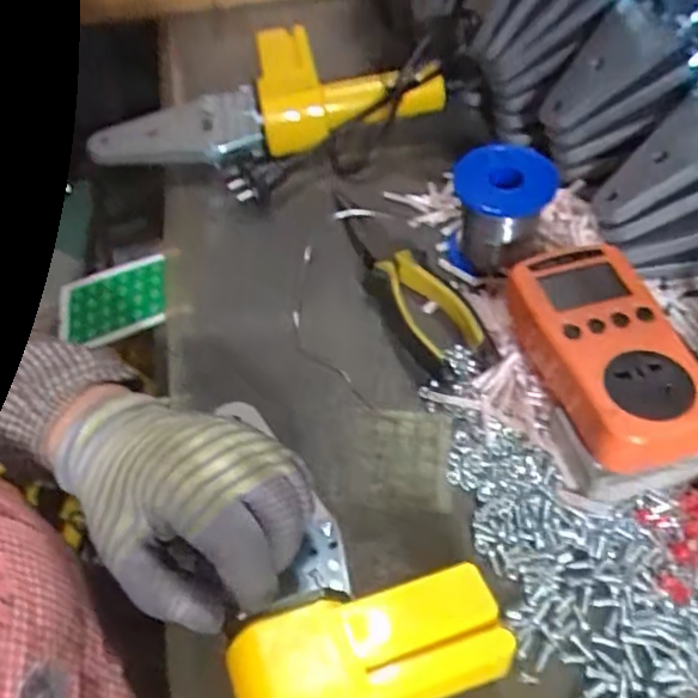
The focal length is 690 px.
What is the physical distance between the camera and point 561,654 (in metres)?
0.316

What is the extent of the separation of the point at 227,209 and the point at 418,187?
0.144m

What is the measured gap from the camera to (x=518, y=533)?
35.0 cm

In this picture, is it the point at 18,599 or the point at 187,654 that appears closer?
the point at 18,599

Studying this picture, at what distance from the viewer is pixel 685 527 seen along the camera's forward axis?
0.335 meters

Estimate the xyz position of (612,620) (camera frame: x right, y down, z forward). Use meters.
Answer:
(0.123, 0.127, 0.323)

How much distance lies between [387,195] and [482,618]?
32.5cm

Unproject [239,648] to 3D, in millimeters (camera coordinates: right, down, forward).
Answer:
(-45, 122, 282)

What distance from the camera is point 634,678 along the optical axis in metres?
0.308

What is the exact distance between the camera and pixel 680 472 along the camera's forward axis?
345mm

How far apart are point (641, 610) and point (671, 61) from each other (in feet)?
1.046

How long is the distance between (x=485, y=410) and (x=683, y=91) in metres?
0.239

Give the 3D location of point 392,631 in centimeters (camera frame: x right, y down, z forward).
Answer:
(1.8, 11.5, 28.2)

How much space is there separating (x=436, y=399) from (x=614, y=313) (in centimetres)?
11.0

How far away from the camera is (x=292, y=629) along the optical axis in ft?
0.922

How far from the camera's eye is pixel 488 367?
402 millimetres

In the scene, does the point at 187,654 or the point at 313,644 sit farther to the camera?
the point at 187,654

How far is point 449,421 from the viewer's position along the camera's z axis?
1.294 feet

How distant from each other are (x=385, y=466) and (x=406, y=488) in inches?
0.68

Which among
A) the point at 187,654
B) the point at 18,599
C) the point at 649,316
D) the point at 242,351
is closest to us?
the point at 18,599

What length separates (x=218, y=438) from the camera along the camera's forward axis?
0.302m

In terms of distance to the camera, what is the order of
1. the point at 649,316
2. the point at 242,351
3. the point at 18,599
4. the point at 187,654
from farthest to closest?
the point at 242,351, the point at 649,316, the point at 187,654, the point at 18,599

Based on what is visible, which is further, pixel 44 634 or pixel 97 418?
pixel 97 418
